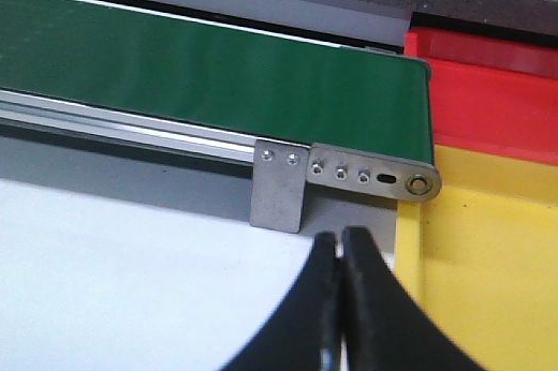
### With 400 mm more along my pointing direction, would I still be short of the yellow tray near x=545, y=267? (yes/no)
no

### lateral delta fingertips to the yellow tray
I'd say 134 mm to the right.

